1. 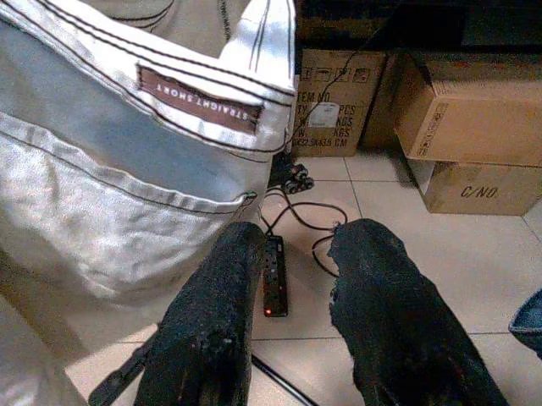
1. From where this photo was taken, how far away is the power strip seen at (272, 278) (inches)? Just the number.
35.4
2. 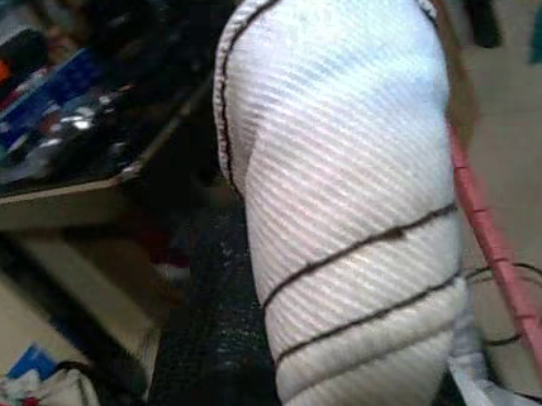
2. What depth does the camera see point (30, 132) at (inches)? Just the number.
28.6
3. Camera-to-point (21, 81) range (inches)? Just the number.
36.8
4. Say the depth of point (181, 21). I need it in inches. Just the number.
37.2
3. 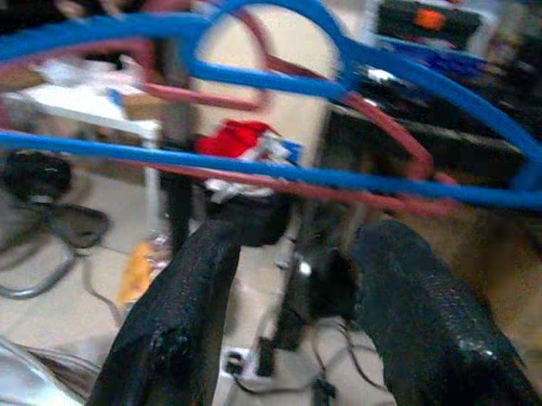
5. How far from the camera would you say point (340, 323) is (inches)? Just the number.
41.2
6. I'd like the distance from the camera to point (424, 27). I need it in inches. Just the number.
36.0
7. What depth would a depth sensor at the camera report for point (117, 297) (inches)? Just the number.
40.8
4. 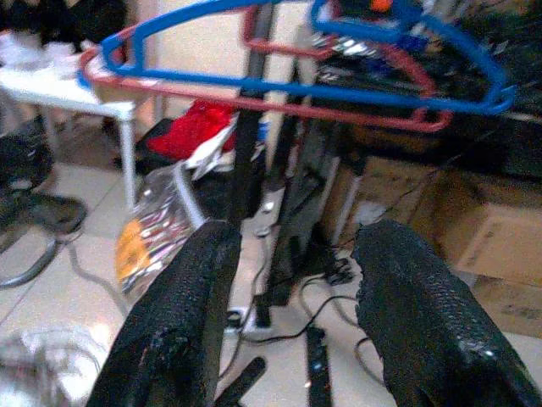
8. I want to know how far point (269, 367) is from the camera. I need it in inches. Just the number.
35.6
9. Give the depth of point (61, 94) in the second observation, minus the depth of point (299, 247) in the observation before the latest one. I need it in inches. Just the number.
5.4
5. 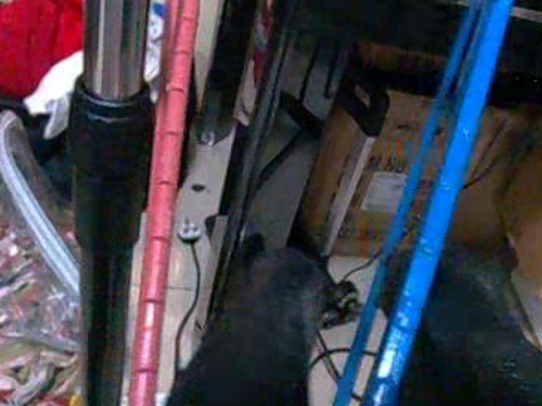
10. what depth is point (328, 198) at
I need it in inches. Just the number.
43.1
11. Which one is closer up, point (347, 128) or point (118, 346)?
point (118, 346)
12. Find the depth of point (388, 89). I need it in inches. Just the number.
39.5
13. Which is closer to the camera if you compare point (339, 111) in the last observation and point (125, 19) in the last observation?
point (125, 19) in the last observation
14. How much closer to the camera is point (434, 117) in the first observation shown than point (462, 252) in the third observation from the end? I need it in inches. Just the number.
6.7
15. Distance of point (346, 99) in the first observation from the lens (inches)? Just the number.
42.9
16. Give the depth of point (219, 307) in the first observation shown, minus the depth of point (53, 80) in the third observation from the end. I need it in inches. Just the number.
-46.7
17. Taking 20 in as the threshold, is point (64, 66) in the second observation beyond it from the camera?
Yes
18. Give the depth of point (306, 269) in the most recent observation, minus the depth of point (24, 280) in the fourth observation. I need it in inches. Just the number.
-35.7
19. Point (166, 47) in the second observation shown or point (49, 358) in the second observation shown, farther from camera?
point (49, 358) in the second observation shown
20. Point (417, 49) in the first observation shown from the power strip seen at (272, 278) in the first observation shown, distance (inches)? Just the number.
29.4
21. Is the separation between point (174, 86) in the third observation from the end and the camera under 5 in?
No
